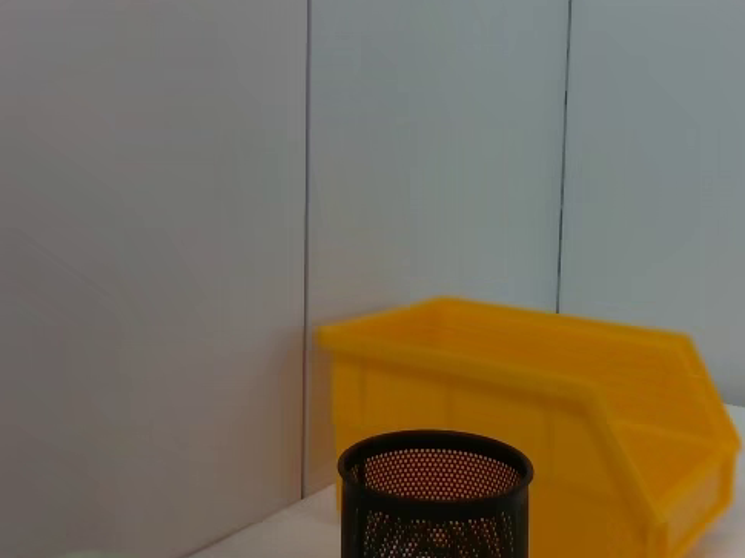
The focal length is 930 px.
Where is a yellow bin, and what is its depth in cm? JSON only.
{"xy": [599, 414], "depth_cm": 46.4}
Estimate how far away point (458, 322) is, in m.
0.66
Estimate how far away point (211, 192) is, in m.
0.52
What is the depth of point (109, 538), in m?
0.48
